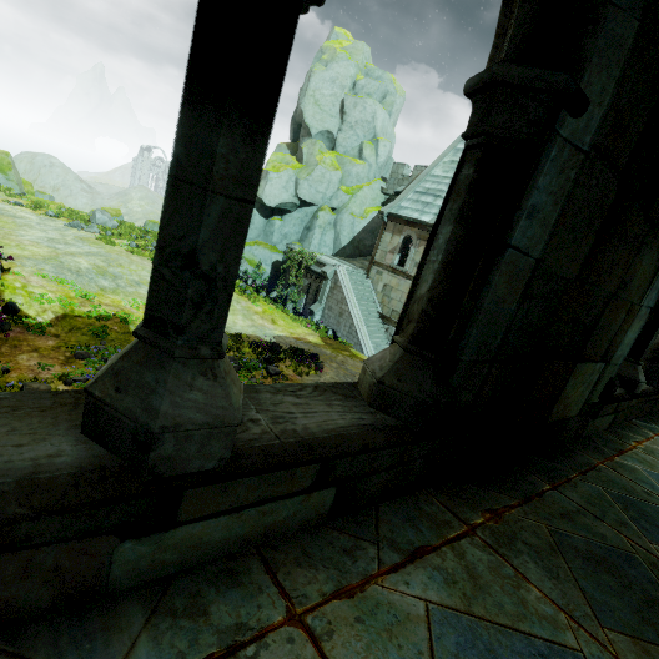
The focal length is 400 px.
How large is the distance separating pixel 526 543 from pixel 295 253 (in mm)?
25415

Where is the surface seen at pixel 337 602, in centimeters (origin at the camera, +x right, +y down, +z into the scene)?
(2, 77, 110)

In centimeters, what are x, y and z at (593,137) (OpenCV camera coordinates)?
(92, -67, 143)

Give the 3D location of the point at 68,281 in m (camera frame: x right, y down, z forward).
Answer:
(-10.29, -1.87, 15.79)

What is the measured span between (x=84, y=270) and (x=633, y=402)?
1951 centimetres

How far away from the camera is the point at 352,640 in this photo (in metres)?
1.00

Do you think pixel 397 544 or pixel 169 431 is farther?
pixel 397 544

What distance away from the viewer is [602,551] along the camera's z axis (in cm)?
172

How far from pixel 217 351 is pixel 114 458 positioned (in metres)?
0.31

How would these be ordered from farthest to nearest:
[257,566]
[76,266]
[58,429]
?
1. [76,266]
2. [257,566]
3. [58,429]

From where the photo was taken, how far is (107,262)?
19.4m

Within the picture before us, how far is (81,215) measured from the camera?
27177 millimetres

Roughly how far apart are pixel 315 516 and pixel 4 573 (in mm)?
832

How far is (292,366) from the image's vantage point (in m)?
16.7

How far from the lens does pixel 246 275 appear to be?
29.9 meters

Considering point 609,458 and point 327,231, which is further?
point 327,231

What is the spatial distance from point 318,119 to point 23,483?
114ft

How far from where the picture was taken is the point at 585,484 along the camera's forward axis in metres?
2.32

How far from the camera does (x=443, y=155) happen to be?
25480 mm

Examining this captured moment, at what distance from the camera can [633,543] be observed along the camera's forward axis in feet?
6.11

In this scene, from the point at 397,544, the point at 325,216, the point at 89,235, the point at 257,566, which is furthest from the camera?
the point at 325,216

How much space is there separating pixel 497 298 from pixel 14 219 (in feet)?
89.7
